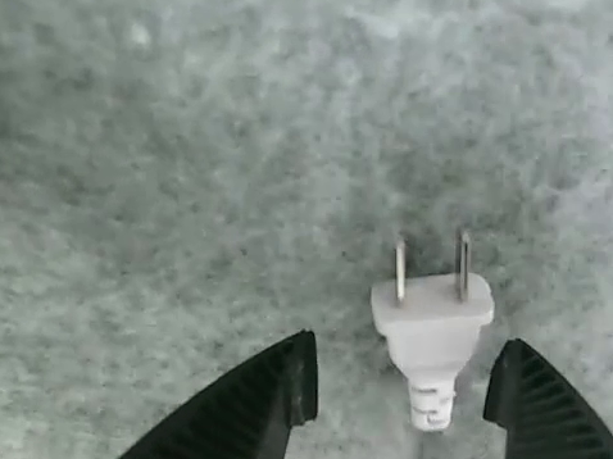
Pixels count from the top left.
- What's the z-distance of the spot at pixel (450, 194) from the camera?
- roughly 11.8 cm
- Estimate the camera's range to the spot at pixel (12, 46).
- roughly 10.0 cm
- Estimate the distance from the camera to the spot at pixel (46, 321).
- roughly 13.0 cm
- What's the depth to the spot at pixel (53, 99)?
- roughly 10.5 cm
